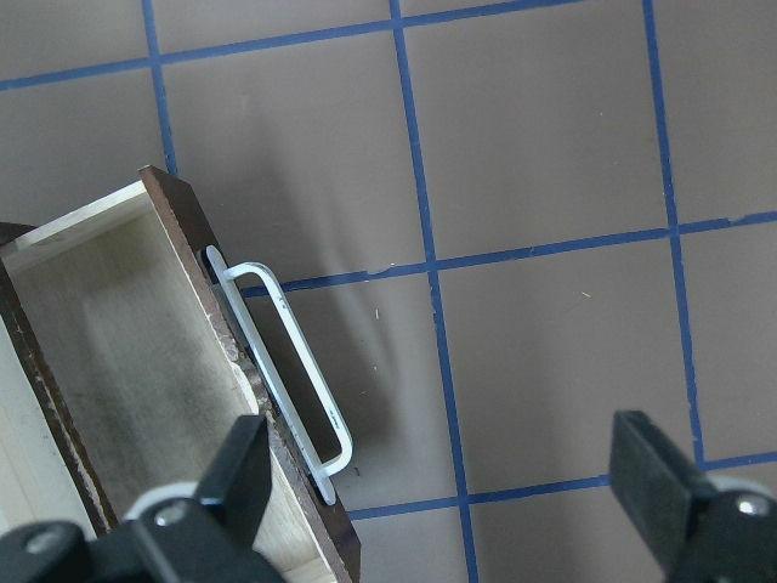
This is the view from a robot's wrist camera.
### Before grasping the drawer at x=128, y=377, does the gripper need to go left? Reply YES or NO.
YES.

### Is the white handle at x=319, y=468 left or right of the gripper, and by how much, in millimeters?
Looks like 73 mm left.

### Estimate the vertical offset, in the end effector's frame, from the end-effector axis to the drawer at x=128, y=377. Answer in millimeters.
The gripper should go 96 mm down.

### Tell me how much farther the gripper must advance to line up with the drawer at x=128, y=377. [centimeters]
Approximately 28.9 cm.

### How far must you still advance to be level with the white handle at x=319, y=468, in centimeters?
22.3 cm ahead.

